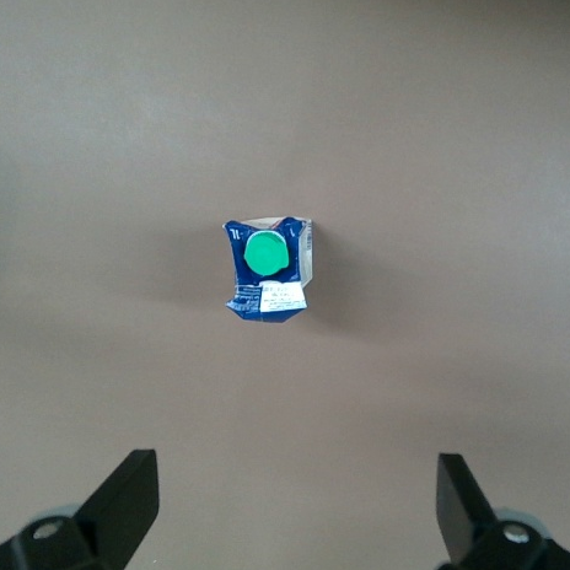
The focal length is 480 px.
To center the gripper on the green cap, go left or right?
From what I can see, left.
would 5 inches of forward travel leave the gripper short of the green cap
yes
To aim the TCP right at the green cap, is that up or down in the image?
Up in the wrist-cam view.
